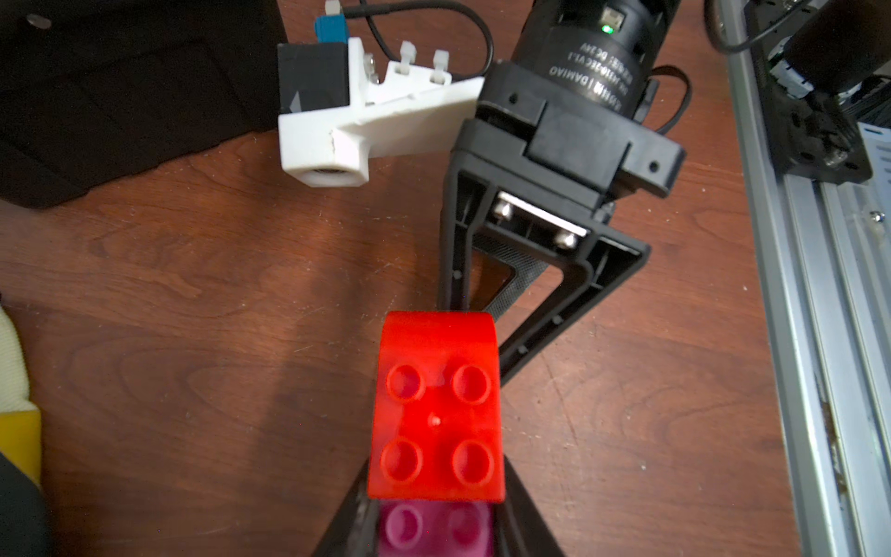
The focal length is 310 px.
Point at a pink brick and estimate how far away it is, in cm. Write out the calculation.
Pixel: (435, 531)
Opposite edges: (379, 528), (492, 528)
Span in pixels = 492 − 379 = 113 px
Actual span ≈ 2.5 cm
Depth = focal length × actual span / span in pixels = 310 × 2.5 / 113 = 6.9 cm
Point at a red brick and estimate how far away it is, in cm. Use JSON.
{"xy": [437, 410], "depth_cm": 7.2}
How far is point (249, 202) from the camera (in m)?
0.209
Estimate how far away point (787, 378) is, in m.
0.201
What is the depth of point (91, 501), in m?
0.152
